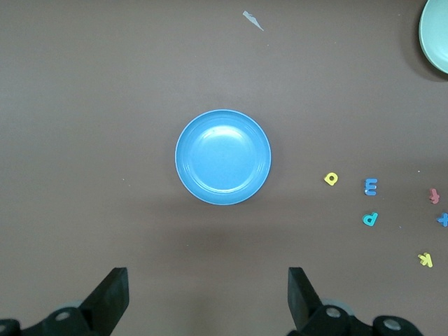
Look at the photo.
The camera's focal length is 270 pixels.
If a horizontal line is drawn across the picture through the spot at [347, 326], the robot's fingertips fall above it.
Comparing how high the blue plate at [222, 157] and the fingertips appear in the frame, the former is higher.
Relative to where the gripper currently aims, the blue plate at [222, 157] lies 0.3 cm right and 5.4 cm up.
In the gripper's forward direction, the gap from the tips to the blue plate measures 41.9 cm.
